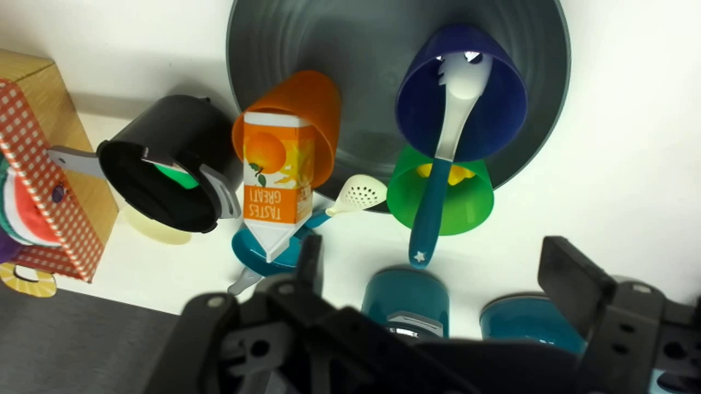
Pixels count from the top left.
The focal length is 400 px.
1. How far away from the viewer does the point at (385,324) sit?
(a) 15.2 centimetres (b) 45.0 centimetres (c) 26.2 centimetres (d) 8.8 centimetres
b
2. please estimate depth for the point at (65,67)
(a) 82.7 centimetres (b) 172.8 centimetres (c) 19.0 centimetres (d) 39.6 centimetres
d
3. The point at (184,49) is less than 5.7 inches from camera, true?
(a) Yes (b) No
b
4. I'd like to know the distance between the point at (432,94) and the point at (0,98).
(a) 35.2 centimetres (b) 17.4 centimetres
a
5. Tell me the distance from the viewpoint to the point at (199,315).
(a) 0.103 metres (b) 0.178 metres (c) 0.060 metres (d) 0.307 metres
a
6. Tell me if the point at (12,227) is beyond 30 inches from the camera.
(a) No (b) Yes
a
